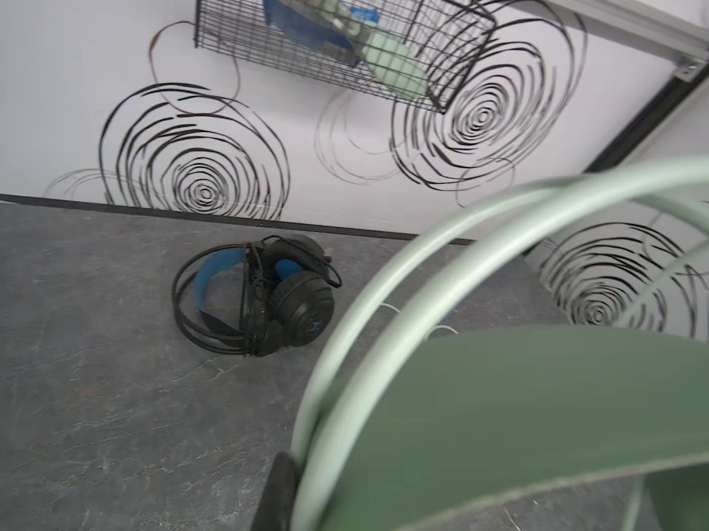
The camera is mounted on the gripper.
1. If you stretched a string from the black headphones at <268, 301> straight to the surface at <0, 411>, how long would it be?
302 mm
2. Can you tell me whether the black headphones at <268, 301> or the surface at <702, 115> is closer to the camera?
the black headphones at <268, 301>
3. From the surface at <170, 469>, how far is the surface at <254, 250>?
276 mm
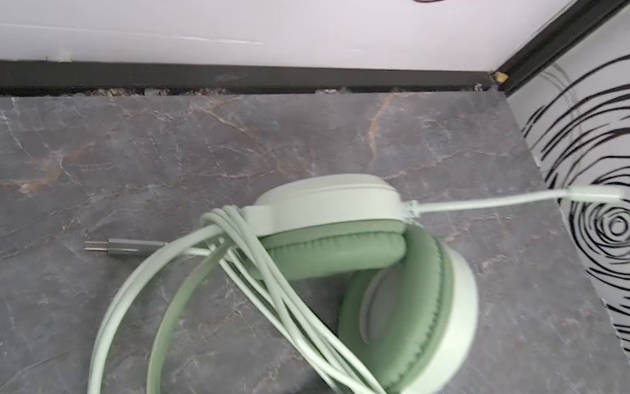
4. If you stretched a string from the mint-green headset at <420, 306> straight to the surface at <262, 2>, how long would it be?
247 mm
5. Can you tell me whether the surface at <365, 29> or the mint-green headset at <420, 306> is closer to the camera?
the mint-green headset at <420, 306>
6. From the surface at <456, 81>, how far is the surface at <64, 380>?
490 mm
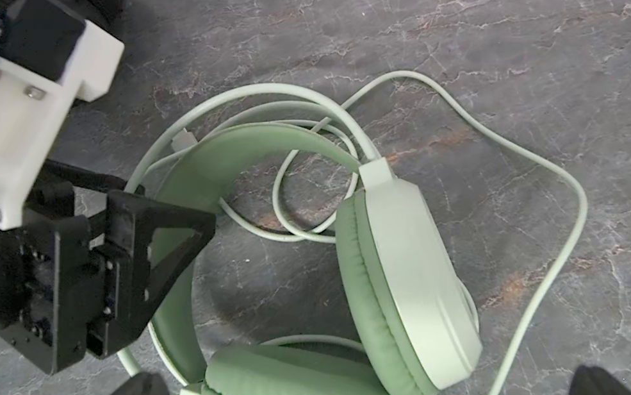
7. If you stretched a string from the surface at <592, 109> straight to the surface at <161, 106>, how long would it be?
324 mm
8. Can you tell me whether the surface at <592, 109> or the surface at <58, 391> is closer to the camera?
the surface at <592, 109>
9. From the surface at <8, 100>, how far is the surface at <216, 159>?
115 mm
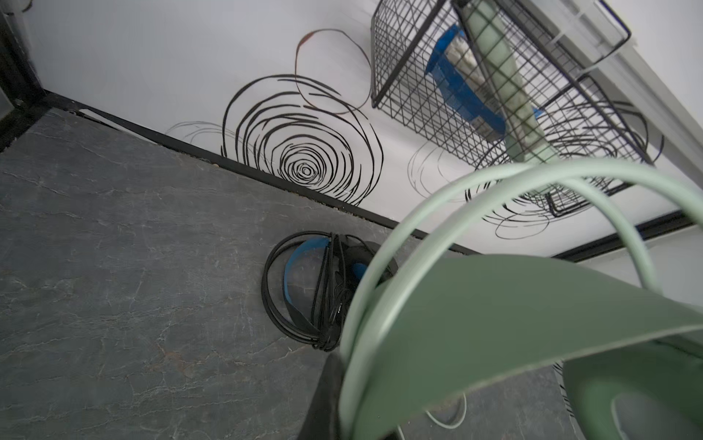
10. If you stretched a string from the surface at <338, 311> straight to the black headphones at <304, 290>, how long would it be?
84 mm
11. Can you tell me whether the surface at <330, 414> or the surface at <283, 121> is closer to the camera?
the surface at <330, 414>
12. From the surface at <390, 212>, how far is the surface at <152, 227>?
464 mm
